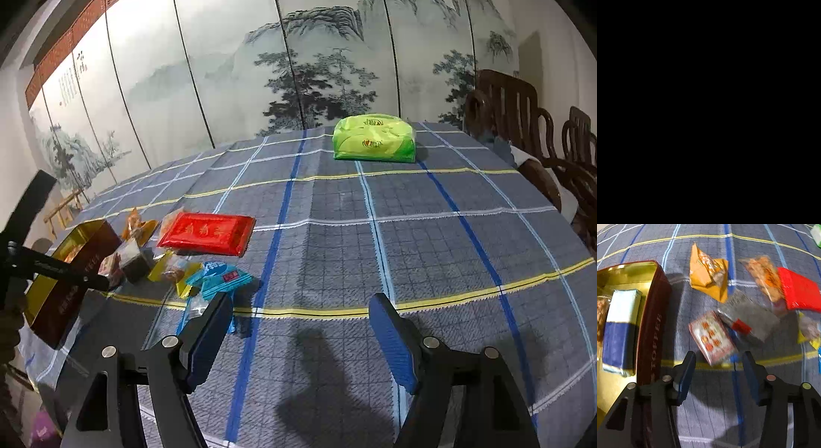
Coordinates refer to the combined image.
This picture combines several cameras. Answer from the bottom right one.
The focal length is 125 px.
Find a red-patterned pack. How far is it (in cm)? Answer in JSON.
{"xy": [714, 340], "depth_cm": 12.2}
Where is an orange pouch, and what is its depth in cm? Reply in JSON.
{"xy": [708, 273], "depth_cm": 13.4}
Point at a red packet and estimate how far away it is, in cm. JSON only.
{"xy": [801, 291], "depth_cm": 14.6}
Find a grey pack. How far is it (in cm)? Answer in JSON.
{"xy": [751, 320], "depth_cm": 12.7}
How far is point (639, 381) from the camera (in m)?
0.083
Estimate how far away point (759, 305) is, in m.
0.133
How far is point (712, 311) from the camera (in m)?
0.132
